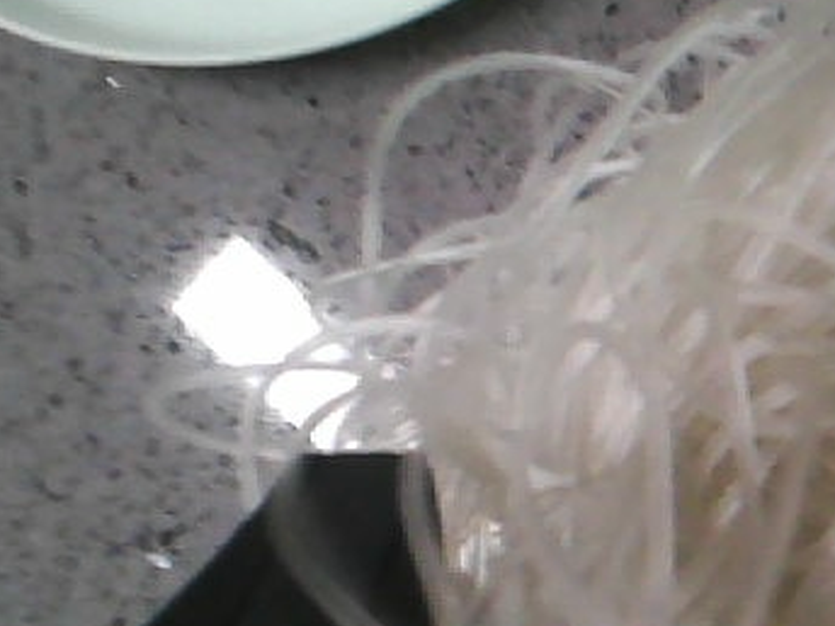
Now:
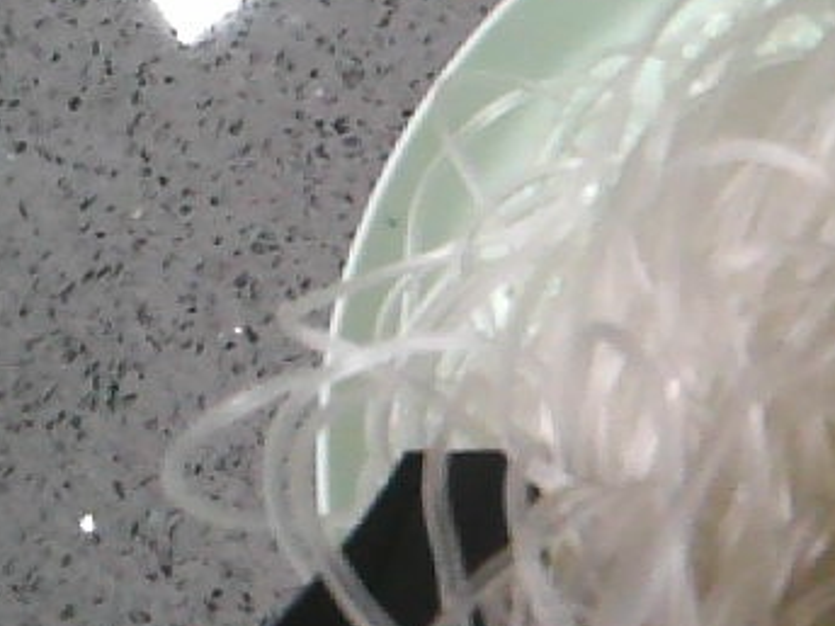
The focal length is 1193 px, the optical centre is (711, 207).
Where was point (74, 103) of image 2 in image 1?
out of view
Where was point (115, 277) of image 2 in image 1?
out of view
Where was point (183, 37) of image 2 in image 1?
out of view
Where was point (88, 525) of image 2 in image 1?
out of view
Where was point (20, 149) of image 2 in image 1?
out of view
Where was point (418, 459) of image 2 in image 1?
on the gripper
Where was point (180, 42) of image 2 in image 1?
out of view
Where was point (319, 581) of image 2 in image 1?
on the gripper
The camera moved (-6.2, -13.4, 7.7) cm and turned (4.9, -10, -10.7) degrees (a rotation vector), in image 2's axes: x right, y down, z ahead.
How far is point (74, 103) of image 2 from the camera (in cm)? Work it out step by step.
Match in image 1: out of view, so can't triangulate
Depth by eye ~ 23.0 cm
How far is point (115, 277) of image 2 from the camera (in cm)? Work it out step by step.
Match in image 1: out of view, so can't triangulate
Depth by eye ~ 21.9 cm
